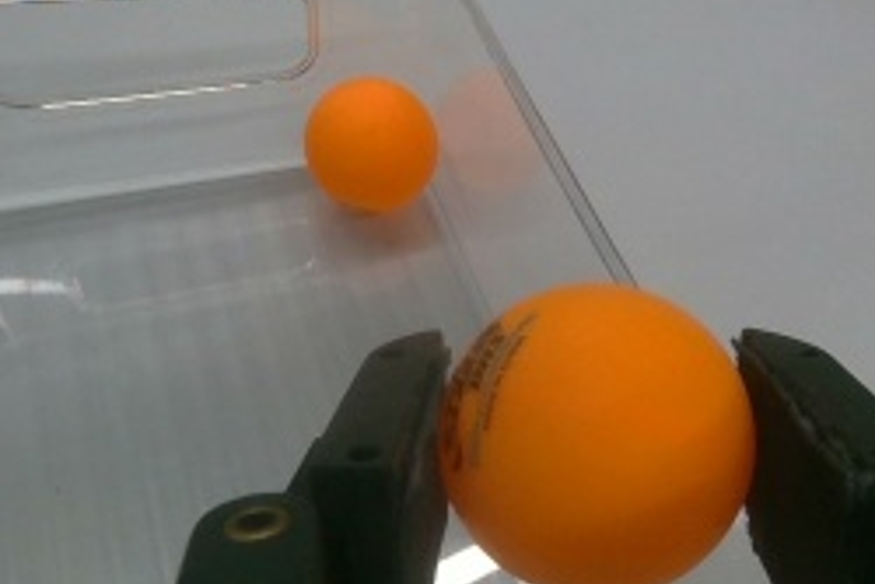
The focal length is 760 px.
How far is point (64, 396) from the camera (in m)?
0.197
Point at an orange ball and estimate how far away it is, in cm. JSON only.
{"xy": [600, 442], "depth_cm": 7.1}
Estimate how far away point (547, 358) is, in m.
0.073
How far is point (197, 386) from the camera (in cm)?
20.6
